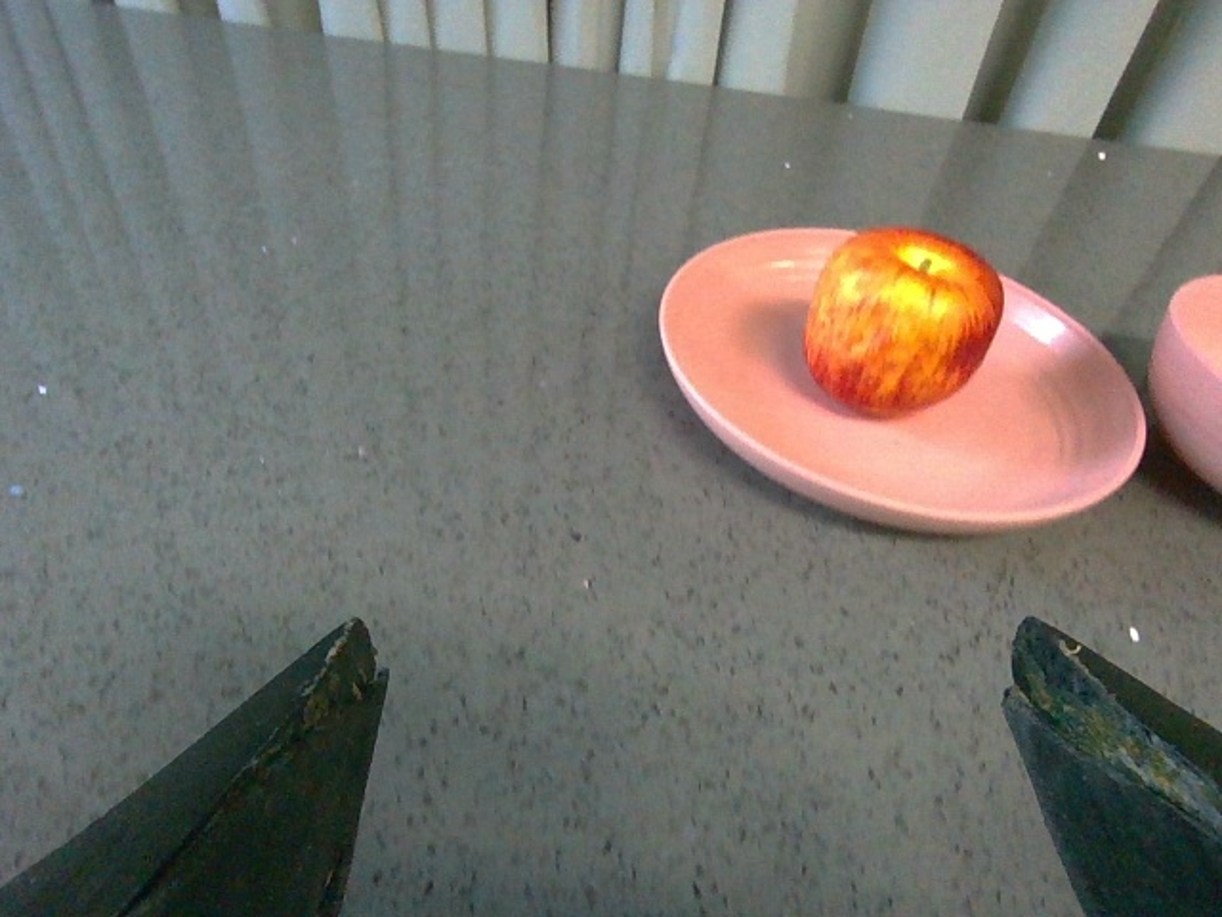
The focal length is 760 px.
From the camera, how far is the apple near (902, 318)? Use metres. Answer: 0.270
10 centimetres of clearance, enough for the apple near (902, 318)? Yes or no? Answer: Yes.
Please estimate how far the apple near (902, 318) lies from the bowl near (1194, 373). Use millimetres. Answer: 113
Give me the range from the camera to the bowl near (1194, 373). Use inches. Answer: 10.9
